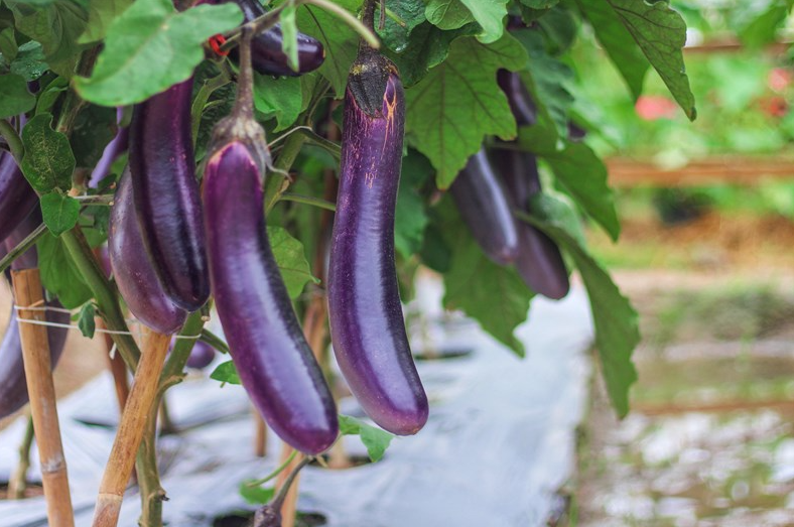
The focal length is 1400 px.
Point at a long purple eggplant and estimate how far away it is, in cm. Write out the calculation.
Pixel: (373, 253)
Edges: (364, 47), (385, 428)
Size in the image = sqrt((385 - 364)^2 + (428 - 47)^2) = 382 px
Physical size ≈ 22.0 cm
Depth = focal length * physical size / size in the image = 1400 * 22.0 / 382 = 80.6 cm
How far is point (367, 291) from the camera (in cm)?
80.1
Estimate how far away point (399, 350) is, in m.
0.800
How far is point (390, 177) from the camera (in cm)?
83.1
